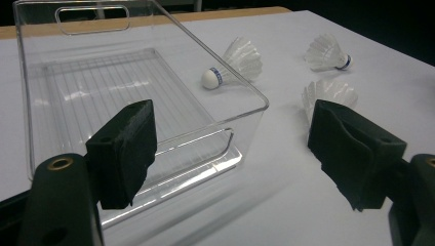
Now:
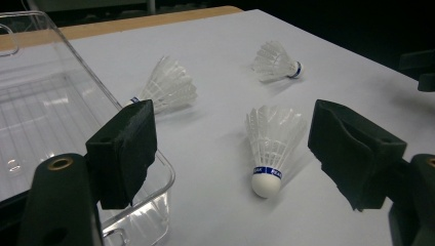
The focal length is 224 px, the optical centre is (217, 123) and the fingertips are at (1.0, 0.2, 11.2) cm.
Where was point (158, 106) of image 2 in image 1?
[228, 77]
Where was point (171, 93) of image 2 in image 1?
[243, 67]
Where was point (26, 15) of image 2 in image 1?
[140, 0]
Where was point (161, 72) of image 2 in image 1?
[236, 49]
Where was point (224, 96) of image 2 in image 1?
[280, 78]
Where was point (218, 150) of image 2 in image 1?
[277, 115]
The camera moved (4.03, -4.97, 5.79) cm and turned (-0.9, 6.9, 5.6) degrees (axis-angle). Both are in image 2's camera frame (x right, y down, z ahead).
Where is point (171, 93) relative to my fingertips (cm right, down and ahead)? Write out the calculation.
Match in image 1: (243, 67)
Lens distortion: small
Without the rotation = (243, 67) rotated by (0.9, -6.9, -5.6) degrees = (210, 63)
Shift in x = 210 - 171 = 39 px
Pixels from centre = 210 - 217 = -7 px
Depth = (focal length × move right - pixels from centre × move ahead) / shift = (224 × 4.03 - (-7) × 5.79) / 39 = (902.72 - (-40.53)) / 39 = 943.25 / 39 = 24.2 cm
Right of the camera = (x - centre x) × depth / focal length = (171 - 217) × 24.2 / 224 = -5.0 cm
Down from the camera = (y - centre y) × depth / focal length = (93 - 123) × 24.2 / 224 = -3.2 cm
Offset = (right, down, depth) - fingertips = (-5.0, -3.2, 24.2) - (1.0, 0.2, 11.2) = (-6.0, -3.4, 13.0) cm
Between the fingers? no
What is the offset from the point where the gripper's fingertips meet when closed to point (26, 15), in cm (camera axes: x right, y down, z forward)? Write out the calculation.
Match in image 1: (140, 0)
Lens distortion: small
Without the rotation = (140, 0) rotated by (0.9, -6.9, -5.6) degrees = (95, -2)
Shift in x = 95 - 26 = 69 px
Pixels from centre = 95 - 217 = -122 px
Depth = (focal length × move right - pixels from centre × move ahead) / shift = (224 × 4.03 - (-122) × 5.79) / 69 = (902.72 - (-706.38)) / 69 = 1609.1 / 69 = 23.3 cm
Right of the camera ≈ -20.1 cm
Down from the camera ≈ -11.3 cm
Offset = (right, down, depth) - fingertips = (-20.1, -11.3, 23.3) - (1.0, 0.2, 11.2) = (-21.1, -11.5, 12.1) cm
Between the fingers? no
